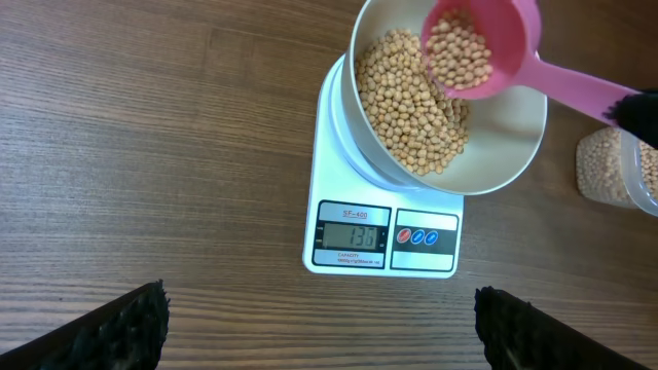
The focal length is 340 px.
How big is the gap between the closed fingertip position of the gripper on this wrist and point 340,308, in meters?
0.215

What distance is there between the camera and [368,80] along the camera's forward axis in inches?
10.50

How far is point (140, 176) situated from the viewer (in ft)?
0.852

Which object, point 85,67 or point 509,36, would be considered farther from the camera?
point 85,67

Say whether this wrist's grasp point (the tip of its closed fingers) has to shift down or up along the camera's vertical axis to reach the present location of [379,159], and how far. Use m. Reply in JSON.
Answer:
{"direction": "up", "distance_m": 0.051}

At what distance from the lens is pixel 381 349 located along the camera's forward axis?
11.94 inches

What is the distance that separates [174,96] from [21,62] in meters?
0.105

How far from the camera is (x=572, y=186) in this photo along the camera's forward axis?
40.0cm

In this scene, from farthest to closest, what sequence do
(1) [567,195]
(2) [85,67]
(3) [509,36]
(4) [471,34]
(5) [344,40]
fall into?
(1) [567,195], (5) [344,40], (2) [85,67], (4) [471,34], (3) [509,36]

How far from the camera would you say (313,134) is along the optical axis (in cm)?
30.7

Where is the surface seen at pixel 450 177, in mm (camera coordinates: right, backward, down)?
(101, -281, -7)

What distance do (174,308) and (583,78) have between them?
311 mm

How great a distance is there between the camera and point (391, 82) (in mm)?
270

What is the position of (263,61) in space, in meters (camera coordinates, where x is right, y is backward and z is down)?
(-0.061, -0.301, -0.113)

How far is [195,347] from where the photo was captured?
0.845 feet

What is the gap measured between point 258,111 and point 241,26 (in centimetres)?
8.0

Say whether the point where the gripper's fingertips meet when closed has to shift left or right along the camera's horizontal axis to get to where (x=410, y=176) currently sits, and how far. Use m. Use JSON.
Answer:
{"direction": "right", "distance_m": 0.052}

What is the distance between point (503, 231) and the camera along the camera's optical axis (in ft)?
1.182

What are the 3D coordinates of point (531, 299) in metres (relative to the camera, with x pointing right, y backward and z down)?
(0.219, -0.361, 0.125)

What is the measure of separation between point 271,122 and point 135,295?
230mm

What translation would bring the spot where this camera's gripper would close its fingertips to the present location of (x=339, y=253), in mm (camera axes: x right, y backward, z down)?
(9, -190, 24)

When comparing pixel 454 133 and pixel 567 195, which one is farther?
pixel 567 195

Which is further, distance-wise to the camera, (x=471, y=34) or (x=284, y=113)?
(x=284, y=113)

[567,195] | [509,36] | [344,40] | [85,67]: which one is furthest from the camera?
[567,195]

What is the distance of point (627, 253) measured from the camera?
416mm

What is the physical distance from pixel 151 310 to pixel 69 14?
11.21 inches

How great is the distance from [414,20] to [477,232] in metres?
0.218
